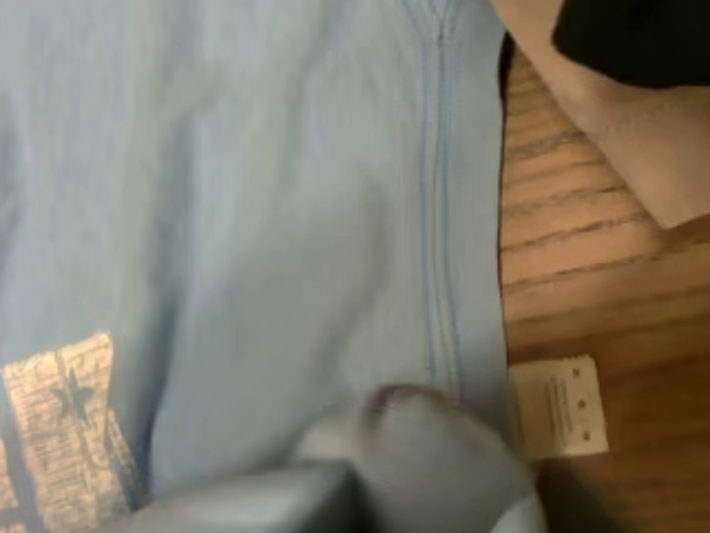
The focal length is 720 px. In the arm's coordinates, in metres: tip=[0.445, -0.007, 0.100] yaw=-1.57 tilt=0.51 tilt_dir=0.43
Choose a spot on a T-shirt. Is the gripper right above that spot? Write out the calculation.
T-shirt: pixel (127, 47)
Where the gripper would land: (547, 373)
Error right in the image ~ -0.141 m
Error up in the image ~ 0.101 m
Image right, in the arm's axes = (cos(yaw), sin(yaw)) = (cos(-1.57), sin(-1.57)) = (0.001, -1.000)
Image up, in the arm's axes = (-sin(yaw), cos(yaw)) = (1.000, 0.001)
Move = error right * image right + error up * image up = -0.141 * (0.001, -1.000) + 0.101 * (1.000, 0.001) = (0.101, 0.141) m
New position = tip + move = (0.445, -0.007) + (0.101, 0.141) = (0.546, 0.134) m
Length of the move = sqrt(0.101**2 + 0.141**2) = 0.173 m
Lined up (within 0.02 m)? 0.173 >= 0.02, so no
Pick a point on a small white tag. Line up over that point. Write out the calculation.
Small white tag: pixel (556, 383)
Where the gripper would land: (547, 373)
Error right in the image ~ 0.002 m
Error up in the image ~ -0.002 m
Image right, in the arm's axes = (cos(yaw), sin(yaw)) = (cos(-1.57), sin(-1.57)) = (0.001, -1.000)
Image up, in the arm's axes = (-sin(yaw), cos(yaw)) = (1.000, 0.001)
Move = error right * image right + error up * image up = 0.002 * (0.001, -1.000) + (-0.002) * (1.000, 0.001) = (-0.002, -0.002) m
New position = tip + move = (0.445, -0.007) + (-0.002, -0.002) = (0.443, -0.009) m
Length of the move = sqrt((-0.002)**2 + (-0.002)**2) = 0.003 m
Lined up before the move (within 0.02 m)? 0.003 < 0.02, so yes
